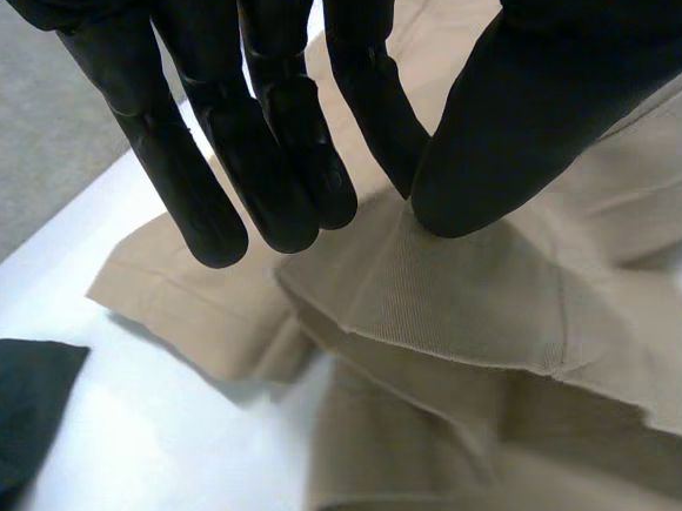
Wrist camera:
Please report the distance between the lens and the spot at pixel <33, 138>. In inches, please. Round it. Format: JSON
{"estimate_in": 24}
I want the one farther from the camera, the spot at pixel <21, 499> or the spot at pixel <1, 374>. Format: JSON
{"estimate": "spot at pixel <1, 374>"}
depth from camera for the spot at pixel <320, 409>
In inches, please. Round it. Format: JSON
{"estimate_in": 9}
